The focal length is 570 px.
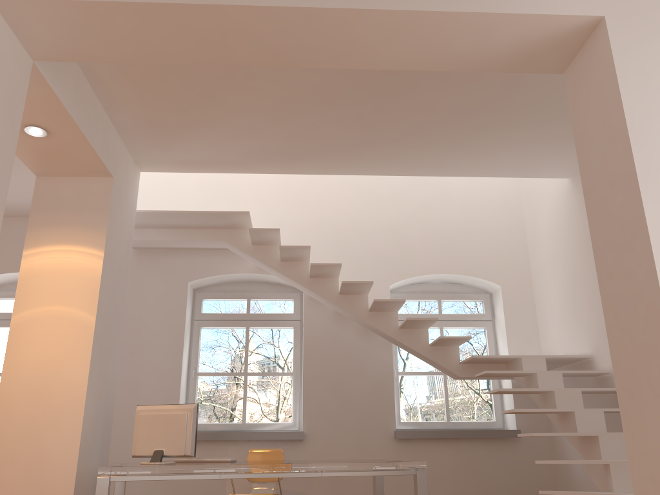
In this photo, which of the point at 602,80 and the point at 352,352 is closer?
the point at 602,80

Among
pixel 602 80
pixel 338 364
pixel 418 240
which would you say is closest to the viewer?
pixel 602 80

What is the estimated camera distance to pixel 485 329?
269 inches

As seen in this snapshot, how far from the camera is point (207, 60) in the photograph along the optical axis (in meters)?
3.33

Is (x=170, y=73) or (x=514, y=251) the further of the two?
(x=514, y=251)

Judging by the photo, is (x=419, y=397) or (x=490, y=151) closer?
(x=490, y=151)

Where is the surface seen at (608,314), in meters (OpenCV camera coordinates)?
(1.44, 0.34, 2.95)

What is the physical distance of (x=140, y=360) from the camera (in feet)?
20.2

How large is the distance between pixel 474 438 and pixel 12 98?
5.25 meters

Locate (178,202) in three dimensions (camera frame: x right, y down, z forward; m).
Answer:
(-1.80, -0.53, 6.78)

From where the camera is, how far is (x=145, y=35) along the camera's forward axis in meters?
3.12

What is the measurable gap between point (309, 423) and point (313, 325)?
1.05 m

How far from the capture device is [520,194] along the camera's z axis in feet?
23.1

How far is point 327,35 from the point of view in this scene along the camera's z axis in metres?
3.13

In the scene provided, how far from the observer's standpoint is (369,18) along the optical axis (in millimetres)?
3010

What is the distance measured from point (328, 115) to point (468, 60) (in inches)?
59.6

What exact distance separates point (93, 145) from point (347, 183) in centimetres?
335

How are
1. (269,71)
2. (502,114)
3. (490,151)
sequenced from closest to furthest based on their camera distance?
(269,71), (502,114), (490,151)

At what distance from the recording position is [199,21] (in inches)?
119

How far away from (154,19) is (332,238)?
400 centimetres

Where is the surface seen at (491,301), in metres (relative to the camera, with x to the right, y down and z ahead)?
(1.96, 0.65, 6.95)

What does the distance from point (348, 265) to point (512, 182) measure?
2.33 meters

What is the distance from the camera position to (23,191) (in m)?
5.94
